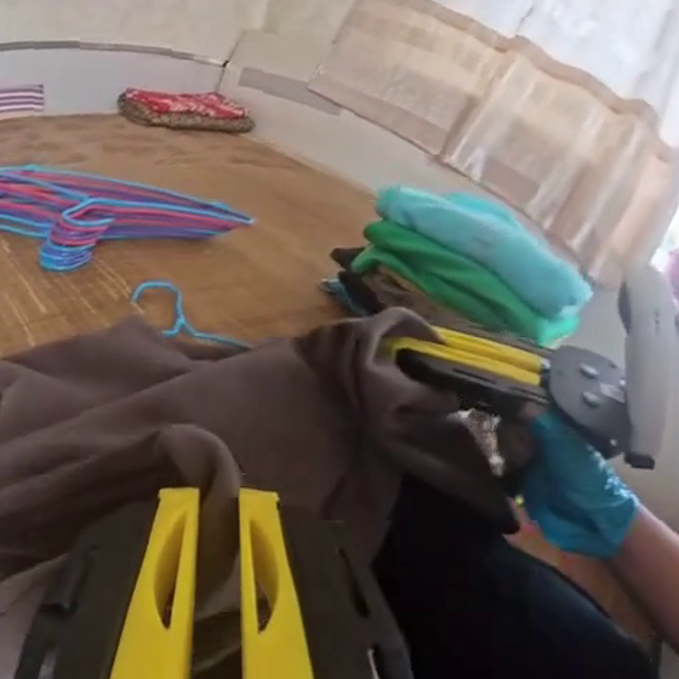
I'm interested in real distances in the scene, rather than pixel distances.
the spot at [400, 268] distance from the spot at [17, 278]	562 millimeters
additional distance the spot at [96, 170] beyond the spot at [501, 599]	710 millimeters
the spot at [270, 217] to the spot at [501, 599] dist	1002 millimeters
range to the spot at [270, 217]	1085 millimeters
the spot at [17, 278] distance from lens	479 millimeters
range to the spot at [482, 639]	286 millimeters
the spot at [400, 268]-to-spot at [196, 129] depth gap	1348 millimeters
